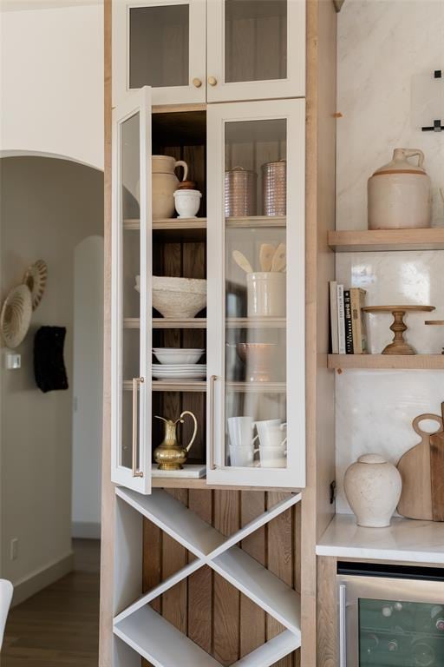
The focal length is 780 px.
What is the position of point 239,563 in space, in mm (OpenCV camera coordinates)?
(63, 809, 2750)

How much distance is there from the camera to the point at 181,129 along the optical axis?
2.74 m

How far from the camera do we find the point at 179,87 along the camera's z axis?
8.45 ft

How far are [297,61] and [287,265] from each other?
0.64 m

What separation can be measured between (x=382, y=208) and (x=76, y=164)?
10.0ft

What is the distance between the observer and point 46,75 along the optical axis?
3176 mm

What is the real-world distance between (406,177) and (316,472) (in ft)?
3.51

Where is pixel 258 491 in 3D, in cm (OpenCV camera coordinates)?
(13, 56, 279)

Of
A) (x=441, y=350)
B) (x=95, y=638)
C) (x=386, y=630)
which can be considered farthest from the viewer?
(x=95, y=638)

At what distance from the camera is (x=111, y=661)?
8.56 feet

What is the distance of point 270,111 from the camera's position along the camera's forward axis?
2.49 meters

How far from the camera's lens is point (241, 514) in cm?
287

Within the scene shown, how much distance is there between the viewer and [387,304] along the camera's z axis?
2939mm

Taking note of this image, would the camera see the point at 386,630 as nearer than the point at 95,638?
Yes

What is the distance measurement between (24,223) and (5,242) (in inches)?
10.2

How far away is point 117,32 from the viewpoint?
2605 millimetres

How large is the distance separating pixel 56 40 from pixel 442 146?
5.24 feet

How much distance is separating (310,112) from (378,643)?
168cm

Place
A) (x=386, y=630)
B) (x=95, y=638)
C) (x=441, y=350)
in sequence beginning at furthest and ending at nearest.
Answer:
(x=95, y=638), (x=441, y=350), (x=386, y=630)

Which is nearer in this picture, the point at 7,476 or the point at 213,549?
the point at 213,549

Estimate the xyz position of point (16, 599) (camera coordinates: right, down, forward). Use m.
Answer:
(-1.18, 1.53, 4.50)

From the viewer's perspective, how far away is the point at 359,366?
8.98 feet

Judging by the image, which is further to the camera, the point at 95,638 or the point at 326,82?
the point at 95,638
